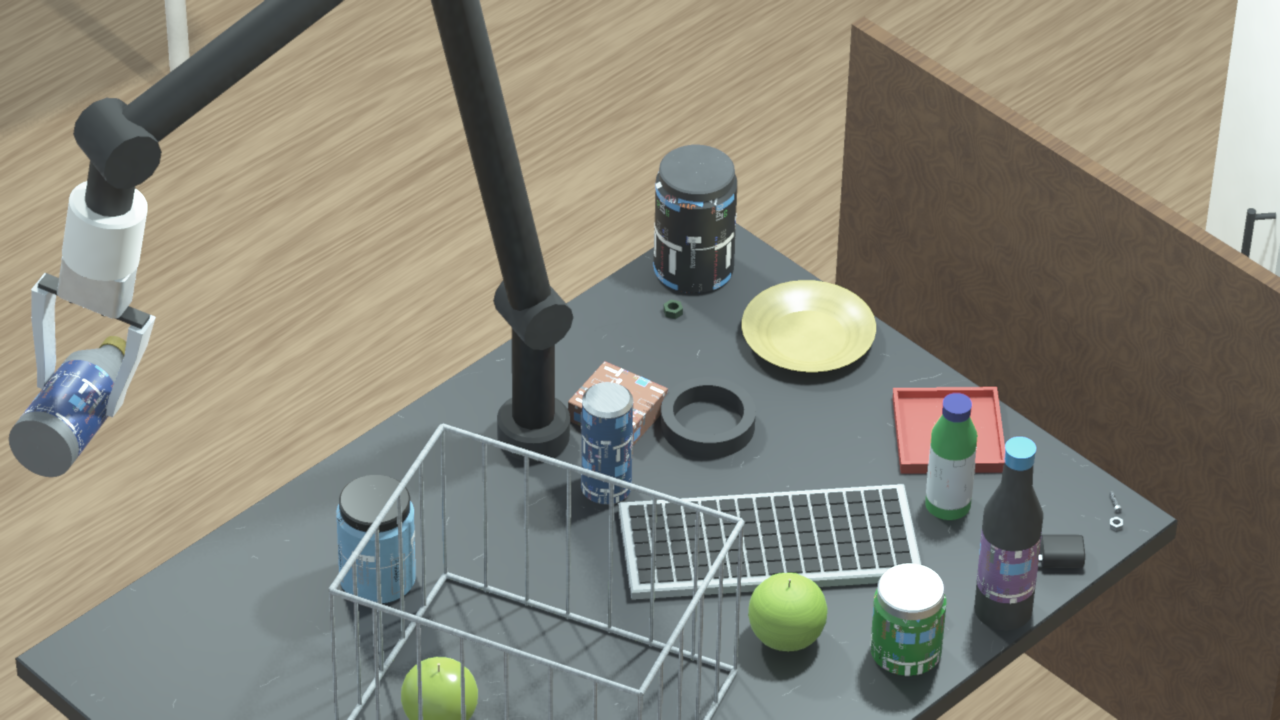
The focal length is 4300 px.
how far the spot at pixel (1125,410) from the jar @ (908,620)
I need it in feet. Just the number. 2.2
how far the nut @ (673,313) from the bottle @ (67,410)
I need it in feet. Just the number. 2.8
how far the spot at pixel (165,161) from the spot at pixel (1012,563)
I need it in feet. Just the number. 6.3
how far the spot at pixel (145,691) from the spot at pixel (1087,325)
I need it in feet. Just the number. 3.9
